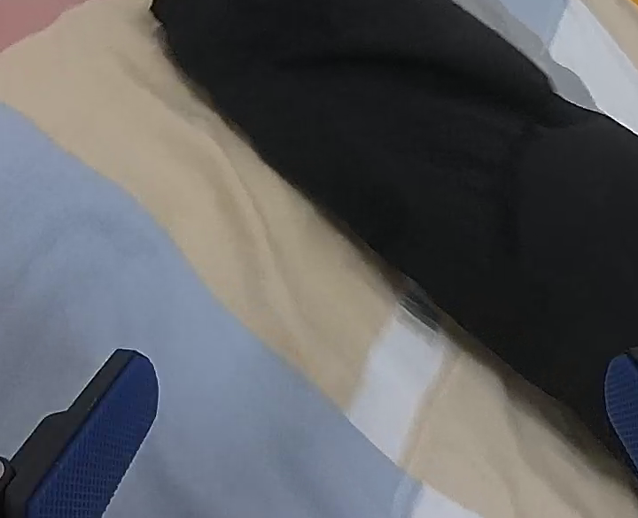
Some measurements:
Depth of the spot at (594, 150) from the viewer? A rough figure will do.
~25 cm
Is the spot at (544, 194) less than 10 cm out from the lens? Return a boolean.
False
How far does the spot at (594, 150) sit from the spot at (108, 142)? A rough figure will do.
~23 cm
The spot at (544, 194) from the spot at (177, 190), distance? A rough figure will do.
~16 cm
